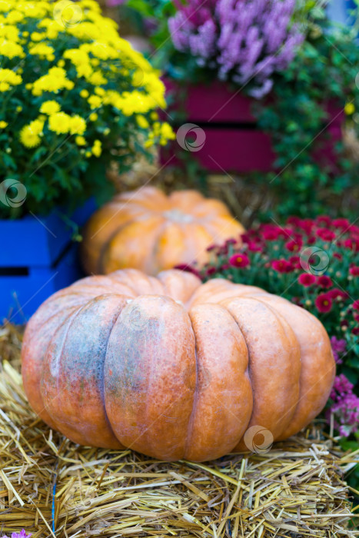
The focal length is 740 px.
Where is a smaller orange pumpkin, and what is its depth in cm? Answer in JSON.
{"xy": [154, 231], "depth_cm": 134.7}
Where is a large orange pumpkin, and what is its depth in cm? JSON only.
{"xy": [174, 363], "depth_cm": 93.1}
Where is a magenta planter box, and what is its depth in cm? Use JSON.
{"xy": [233, 131], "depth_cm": 152.7}
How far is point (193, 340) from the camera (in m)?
0.95
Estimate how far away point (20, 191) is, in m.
1.16
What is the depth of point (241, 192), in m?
1.59
